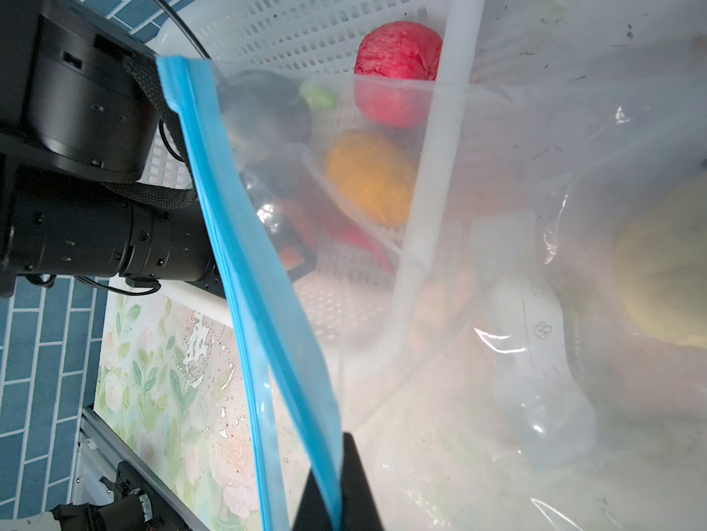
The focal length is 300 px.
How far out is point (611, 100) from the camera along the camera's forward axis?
0.700ft

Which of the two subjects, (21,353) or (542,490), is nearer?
(542,490)

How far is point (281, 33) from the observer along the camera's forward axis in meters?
0.287

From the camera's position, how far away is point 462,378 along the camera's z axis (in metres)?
0.239

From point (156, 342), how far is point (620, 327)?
22.43 inches

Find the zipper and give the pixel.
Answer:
[249, 285]

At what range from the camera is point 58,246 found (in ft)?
0.442

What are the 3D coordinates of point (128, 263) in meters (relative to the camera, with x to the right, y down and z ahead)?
(-0.129, -0.001, 0.162)

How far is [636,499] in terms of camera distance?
186 millimetres

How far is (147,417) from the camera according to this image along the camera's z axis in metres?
0.464

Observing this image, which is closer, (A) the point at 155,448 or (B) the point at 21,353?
(A) the point at 155,448

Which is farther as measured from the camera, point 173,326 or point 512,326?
point 173,326

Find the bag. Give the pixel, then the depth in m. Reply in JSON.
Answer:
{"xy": [521, 367], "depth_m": 0.221}

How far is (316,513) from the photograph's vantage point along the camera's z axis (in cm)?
6.2

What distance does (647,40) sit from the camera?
0.684ft

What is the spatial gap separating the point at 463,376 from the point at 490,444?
0.153ft

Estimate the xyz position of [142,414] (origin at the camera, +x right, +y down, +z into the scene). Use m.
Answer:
(-0.358, 0.237, 0.472)

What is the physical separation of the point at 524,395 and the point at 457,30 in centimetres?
21.8

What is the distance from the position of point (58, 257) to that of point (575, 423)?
31.4 cm
